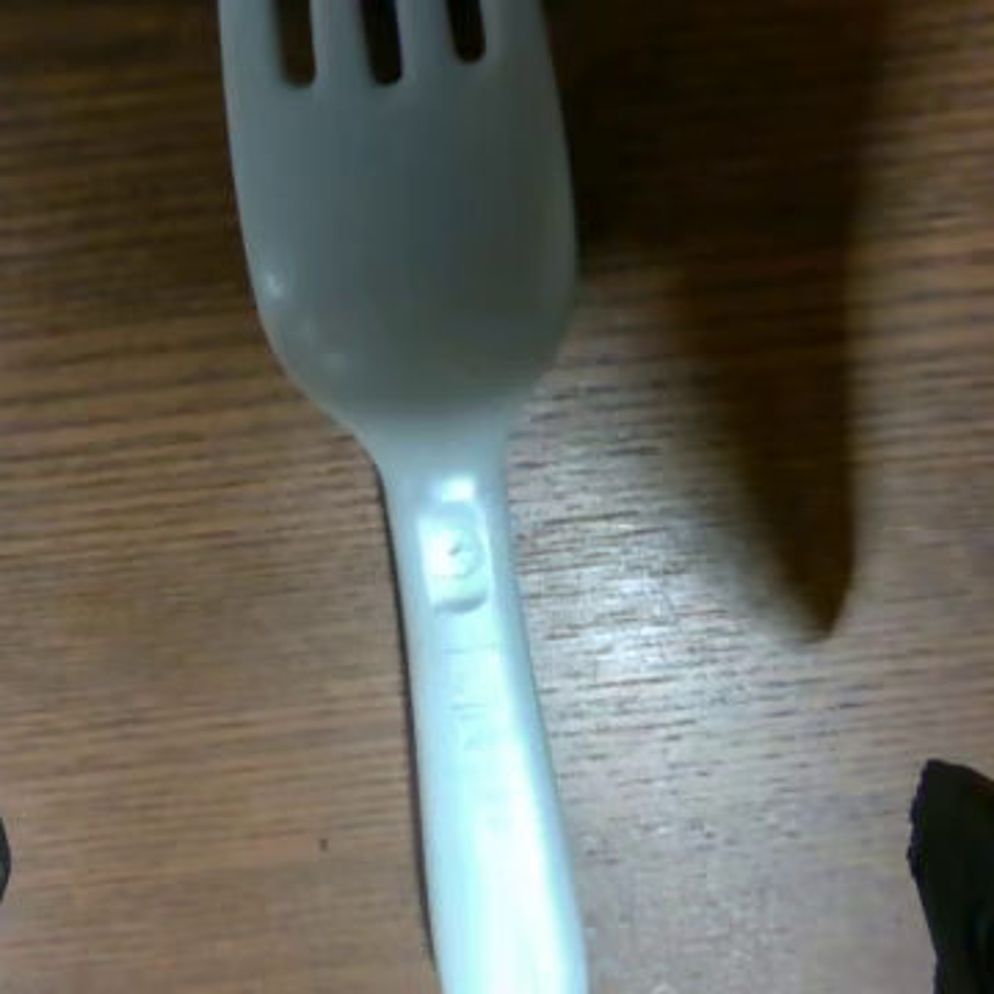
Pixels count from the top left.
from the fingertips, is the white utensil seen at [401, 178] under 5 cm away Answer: No
